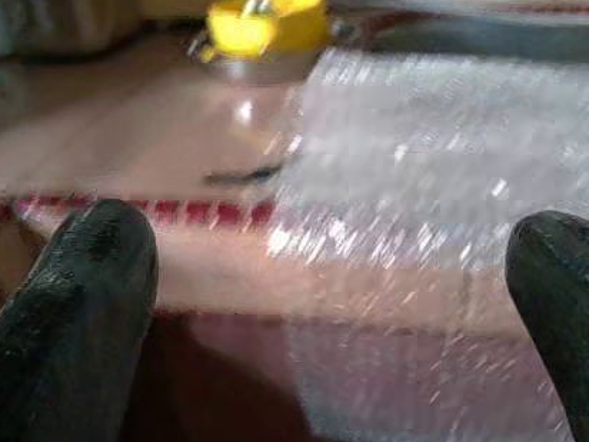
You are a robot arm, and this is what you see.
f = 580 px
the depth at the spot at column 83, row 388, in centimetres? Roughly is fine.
7 centimetres
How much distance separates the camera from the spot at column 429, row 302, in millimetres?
309 millimetres
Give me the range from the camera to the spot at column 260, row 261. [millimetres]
335 millimetres
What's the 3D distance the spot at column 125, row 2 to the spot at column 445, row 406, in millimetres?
536 millimetres
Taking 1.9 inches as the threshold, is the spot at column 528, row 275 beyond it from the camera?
yes
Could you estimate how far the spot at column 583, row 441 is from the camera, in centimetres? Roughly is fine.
8 centimetres
